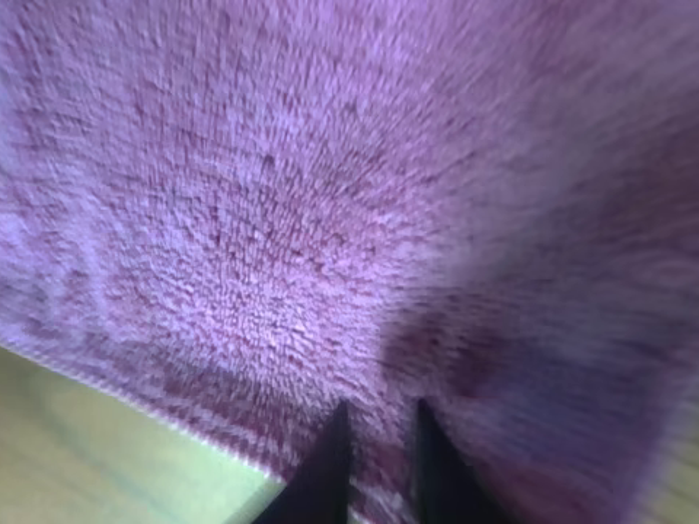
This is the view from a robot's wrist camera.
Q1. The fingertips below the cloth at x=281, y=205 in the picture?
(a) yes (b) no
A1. (a)

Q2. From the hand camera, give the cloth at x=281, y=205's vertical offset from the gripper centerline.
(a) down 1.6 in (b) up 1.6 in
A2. (b)

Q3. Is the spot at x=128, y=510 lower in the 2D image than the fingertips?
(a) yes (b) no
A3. (a)

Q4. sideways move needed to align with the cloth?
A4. Left 0.7 in

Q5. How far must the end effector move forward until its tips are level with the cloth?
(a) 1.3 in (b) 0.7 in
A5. (b)

